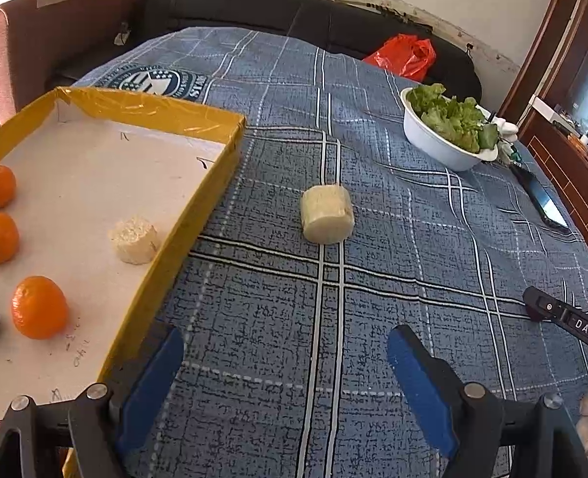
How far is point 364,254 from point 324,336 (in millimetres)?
78

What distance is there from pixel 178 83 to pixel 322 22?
3.968 feet

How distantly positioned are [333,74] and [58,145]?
0.454 meters

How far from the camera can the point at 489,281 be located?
23.6cm

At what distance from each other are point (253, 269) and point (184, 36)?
536 mm

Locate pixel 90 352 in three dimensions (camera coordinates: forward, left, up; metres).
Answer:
(0.124, 0.107, -0.059)

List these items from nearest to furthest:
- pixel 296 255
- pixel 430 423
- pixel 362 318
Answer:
pixel 430 423
pixel 362 318
pixel 296 255

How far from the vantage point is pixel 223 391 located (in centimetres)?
13.7

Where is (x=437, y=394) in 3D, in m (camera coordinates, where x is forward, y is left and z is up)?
(0.068, -0.040, -0.042)

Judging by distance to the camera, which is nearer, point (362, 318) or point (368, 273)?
point (362, 318)

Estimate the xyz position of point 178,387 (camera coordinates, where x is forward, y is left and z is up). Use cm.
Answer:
(13.0, 5.8, -7.4)

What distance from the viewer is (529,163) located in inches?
19.46

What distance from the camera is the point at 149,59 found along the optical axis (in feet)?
1.225

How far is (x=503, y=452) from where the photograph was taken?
5.16 inches

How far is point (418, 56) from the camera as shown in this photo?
0.858 metres

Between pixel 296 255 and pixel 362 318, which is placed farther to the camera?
pixel 296 255

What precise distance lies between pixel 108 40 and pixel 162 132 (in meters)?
1.479

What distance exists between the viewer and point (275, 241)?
210 millimetres

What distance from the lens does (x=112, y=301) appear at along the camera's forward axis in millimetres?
147

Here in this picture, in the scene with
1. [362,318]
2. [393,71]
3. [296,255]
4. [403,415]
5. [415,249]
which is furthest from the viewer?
[393,71]

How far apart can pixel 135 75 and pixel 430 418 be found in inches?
18.14

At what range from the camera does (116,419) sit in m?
0.055

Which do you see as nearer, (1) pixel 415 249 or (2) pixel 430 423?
(2) pixel 430 423
